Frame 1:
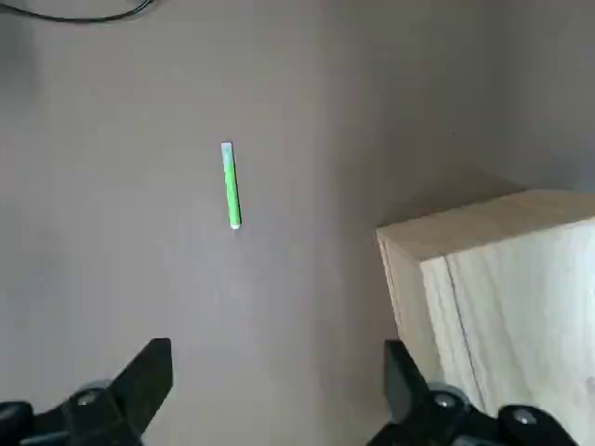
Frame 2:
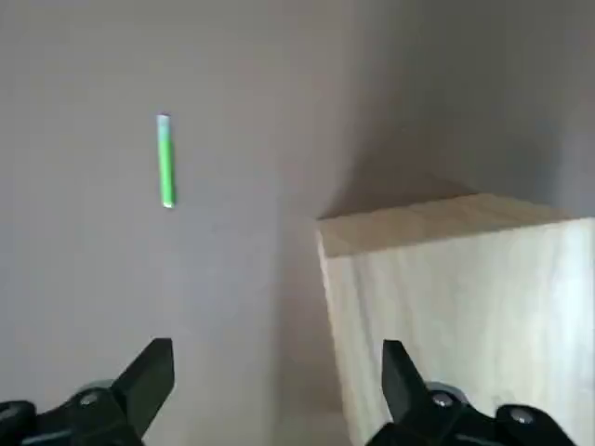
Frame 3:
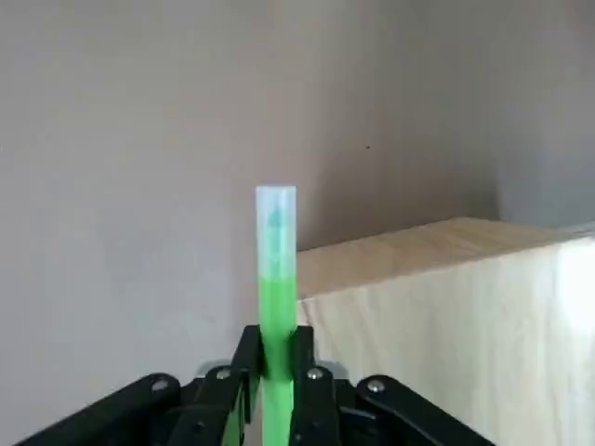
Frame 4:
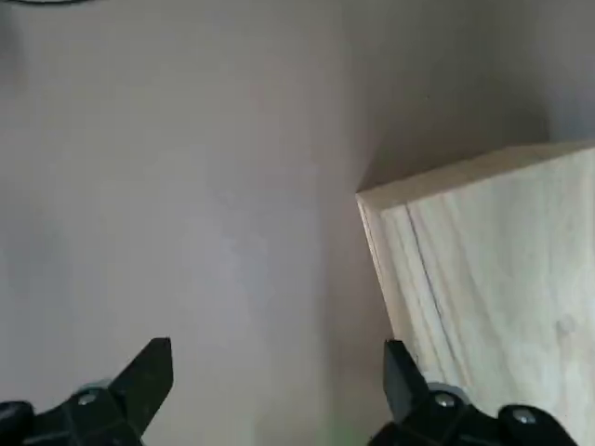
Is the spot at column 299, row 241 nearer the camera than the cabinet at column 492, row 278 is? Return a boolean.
false
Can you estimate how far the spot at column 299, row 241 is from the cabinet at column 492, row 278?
Best guess: 29.6 cm.
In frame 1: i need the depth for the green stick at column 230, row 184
Estimated at 56.3 cm.
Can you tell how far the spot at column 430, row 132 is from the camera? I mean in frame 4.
Looks like 56.1 cm.
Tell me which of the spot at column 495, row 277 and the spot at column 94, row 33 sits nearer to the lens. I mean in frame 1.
The spot at column 495, row 277 sits closer.
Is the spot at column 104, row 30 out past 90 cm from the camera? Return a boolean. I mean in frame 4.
false
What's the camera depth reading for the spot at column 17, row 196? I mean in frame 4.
59.9 cm or so.
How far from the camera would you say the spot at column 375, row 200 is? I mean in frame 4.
I'd say 45.9 cm.
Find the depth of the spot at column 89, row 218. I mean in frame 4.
About 60.2 cm from the camera.
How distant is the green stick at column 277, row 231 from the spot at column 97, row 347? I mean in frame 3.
I'd say 46.2 cm.
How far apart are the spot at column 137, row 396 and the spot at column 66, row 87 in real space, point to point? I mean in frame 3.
That's roughly 48.9 cm.
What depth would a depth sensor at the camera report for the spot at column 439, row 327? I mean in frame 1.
Its depth is about 38.5 cm.
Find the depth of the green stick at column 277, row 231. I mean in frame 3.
It's roughly 14.4 cm from the lens.
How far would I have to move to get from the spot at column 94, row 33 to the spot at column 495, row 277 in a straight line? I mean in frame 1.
Best guess: 63.2 cm.
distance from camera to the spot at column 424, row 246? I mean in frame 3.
36.6 cm.
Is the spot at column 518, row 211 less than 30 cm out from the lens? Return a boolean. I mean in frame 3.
false
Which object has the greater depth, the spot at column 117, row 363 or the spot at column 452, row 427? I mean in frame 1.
Looks like the spot at column 117, row 363.
